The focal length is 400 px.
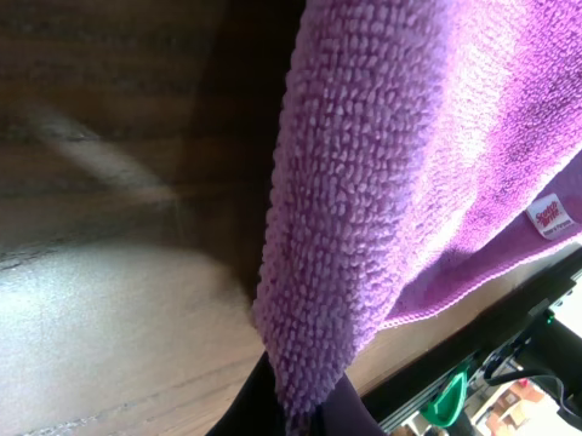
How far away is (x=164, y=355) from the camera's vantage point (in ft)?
0.360

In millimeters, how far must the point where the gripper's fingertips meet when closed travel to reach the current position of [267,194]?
40

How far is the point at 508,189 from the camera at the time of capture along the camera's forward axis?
0.152m

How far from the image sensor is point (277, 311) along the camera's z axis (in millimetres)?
80

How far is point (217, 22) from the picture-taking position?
0.065 meters

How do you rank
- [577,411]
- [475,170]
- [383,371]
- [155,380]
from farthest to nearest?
[577,411] > [383,371] > [475,170] > [155,380]

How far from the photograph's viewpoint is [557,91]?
0.408 ft

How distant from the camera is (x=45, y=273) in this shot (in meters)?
0.073

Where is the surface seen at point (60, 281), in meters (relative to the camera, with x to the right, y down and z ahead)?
(-0.044, 0.012, 0.076)

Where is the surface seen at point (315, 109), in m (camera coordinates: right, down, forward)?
(0.004, -0.019, 0.068)

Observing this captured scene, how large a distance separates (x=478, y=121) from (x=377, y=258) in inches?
2.61

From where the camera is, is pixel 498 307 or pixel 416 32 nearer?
pixel 416 32

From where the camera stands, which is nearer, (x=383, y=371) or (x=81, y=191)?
(x=81, y=191)

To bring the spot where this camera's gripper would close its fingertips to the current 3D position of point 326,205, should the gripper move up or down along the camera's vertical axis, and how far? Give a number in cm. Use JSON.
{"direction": "up", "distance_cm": 3.6}

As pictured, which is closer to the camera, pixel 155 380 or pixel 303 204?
pixel 303 204

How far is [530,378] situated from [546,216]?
0.932 ft

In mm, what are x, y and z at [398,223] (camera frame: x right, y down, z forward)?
(22, 1, 79)

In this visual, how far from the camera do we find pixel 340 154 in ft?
0.228

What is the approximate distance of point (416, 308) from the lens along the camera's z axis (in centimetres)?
16.4

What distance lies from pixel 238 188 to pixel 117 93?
3.4 cm

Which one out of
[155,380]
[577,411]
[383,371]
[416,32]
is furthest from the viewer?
[577,411]

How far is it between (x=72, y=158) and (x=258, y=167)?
38 millimetres

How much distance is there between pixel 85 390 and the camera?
0.099m

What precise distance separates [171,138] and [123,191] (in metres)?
0.013

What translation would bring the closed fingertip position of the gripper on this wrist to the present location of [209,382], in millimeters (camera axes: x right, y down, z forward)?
(-28, 22, 39)

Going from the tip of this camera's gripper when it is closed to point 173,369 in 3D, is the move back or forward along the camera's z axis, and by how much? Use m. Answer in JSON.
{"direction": "forward", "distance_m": 0.022}

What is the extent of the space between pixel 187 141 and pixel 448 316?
262 millimetres
